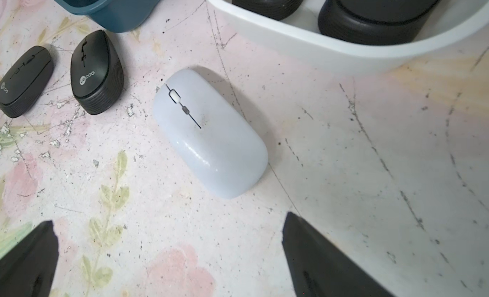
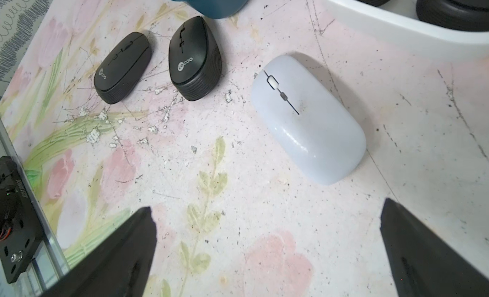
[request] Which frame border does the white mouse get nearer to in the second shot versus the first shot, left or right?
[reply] Right.
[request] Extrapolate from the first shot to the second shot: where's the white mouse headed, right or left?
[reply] Right.
